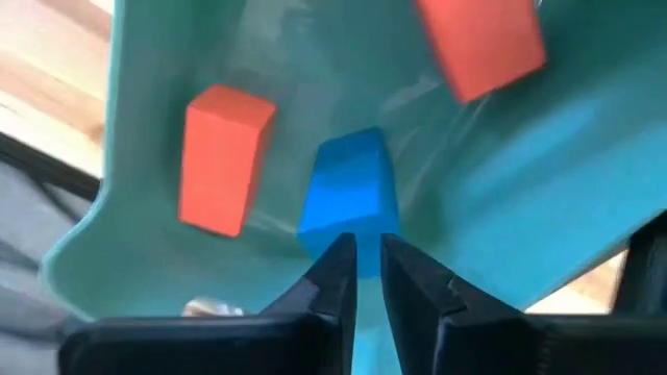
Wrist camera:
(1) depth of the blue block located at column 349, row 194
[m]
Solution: 0.121 m
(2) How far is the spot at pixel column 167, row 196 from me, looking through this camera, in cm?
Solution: 15.4 cm
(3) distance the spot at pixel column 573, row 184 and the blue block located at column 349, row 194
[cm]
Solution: 7.2 cm
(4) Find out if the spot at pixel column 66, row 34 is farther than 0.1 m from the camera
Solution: yes
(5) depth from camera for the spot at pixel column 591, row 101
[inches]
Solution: 4.1 in
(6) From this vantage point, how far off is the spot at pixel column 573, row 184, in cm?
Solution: 10.7 cm
